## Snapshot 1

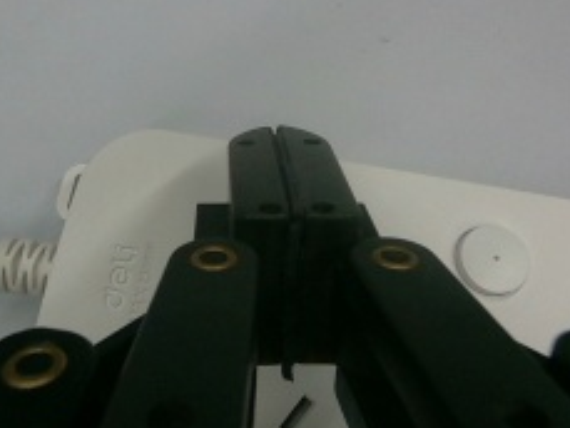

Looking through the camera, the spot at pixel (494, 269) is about 12 centimeters away.
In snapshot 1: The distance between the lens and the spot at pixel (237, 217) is 8 centimeters.
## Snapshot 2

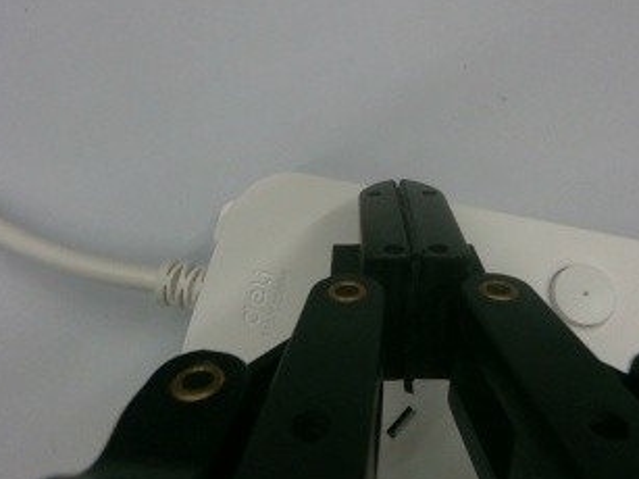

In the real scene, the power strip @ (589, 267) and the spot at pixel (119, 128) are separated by 16 centimeters, point to point.
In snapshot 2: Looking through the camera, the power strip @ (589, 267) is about 10 centimeters away.
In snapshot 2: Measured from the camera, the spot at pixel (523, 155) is 14 centimeters away.
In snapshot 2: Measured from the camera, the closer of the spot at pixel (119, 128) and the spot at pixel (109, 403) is the spot at pixel (109, 403).
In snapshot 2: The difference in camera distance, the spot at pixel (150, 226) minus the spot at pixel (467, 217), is 5 centimeters.
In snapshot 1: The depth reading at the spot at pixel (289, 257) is 8 centimeters.
